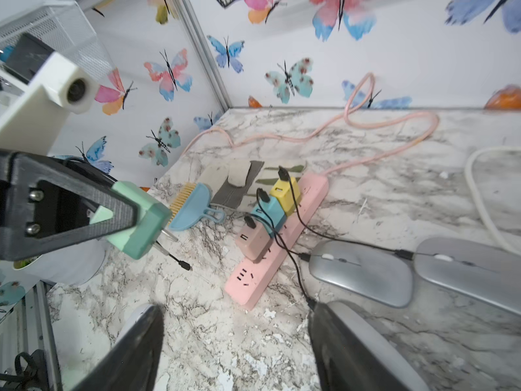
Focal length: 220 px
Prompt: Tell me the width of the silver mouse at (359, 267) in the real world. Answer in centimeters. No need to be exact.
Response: about 6 cm

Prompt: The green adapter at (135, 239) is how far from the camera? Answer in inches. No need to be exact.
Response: about 6 in

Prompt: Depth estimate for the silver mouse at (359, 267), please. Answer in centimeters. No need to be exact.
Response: about 26 cm

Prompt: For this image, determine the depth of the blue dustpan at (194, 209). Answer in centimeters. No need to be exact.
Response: about 47 cm

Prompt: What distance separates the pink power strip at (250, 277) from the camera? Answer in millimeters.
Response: about 302 mm

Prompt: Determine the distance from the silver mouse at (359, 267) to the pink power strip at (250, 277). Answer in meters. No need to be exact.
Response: about 0.13 m

